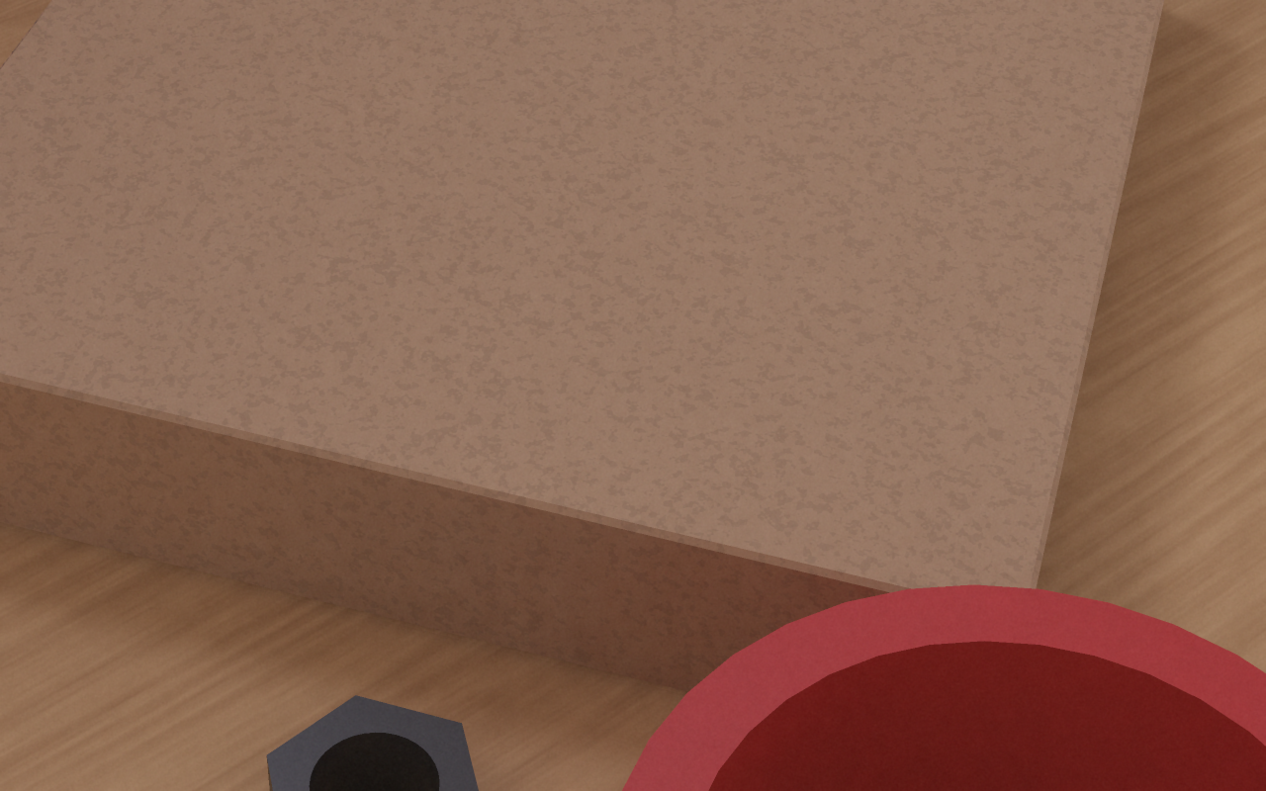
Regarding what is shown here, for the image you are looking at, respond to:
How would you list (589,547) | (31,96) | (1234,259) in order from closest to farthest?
(589,547)
(31,96)
(1234,259)

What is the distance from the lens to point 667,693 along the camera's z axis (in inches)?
14.01

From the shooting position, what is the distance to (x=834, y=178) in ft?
1.27

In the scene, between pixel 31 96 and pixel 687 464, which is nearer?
pixel 687 464

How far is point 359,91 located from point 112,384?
0.239 ft

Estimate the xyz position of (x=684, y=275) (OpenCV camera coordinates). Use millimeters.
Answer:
(8, -18, 371)

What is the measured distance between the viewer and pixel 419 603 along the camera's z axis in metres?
0.36

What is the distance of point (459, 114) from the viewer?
395 mm

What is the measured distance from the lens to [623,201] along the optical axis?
1.254 feet

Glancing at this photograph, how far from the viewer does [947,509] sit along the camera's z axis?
1.115 ft

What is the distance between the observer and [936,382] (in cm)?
35.7

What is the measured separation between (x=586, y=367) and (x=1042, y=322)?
0.220ft

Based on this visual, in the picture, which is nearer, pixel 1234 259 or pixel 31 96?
pixel 31 96

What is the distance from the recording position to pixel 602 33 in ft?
1.35

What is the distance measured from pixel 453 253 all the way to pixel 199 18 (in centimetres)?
7.0

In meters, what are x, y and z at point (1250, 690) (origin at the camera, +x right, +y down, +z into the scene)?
(0.073, 0.035, 0.299)

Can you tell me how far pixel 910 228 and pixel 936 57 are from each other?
0.04 m

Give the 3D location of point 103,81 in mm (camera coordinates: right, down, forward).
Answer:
(-83, -49, 397)

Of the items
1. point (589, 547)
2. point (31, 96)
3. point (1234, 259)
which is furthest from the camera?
point (1234, 259)

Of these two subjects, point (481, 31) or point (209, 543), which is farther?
point (481, 31)

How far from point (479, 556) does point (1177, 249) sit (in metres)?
0.15

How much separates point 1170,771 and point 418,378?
4.55 inches

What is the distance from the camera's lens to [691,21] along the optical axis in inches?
16.35
